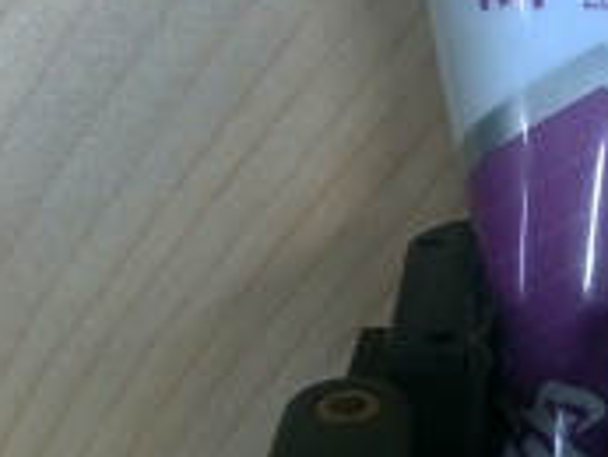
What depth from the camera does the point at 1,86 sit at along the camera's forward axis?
0.385 ft

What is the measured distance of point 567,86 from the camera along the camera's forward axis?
2.92 inches

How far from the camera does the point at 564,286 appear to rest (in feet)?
0.255

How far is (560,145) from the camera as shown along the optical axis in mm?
76

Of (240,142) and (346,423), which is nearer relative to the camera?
(346,423)

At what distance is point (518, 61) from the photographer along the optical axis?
7.5cm

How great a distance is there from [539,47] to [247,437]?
0.076 meters

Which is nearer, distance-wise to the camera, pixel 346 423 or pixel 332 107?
pixel 346 423

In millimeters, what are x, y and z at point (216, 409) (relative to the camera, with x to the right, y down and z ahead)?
(-13, 28, 122)

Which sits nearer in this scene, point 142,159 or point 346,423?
point 346,423

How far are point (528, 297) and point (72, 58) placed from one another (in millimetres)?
72

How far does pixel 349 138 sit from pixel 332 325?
1.09 inches

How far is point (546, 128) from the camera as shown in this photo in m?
0.076

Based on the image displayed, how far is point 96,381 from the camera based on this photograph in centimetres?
12.4

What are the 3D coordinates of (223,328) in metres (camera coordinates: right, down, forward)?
(-0.011, 0.015, 0.119)

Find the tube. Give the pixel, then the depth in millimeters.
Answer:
[560, 195], 77 millimeters

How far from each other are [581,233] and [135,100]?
0.066m

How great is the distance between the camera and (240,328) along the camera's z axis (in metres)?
0.118

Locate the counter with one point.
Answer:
(50, 195)
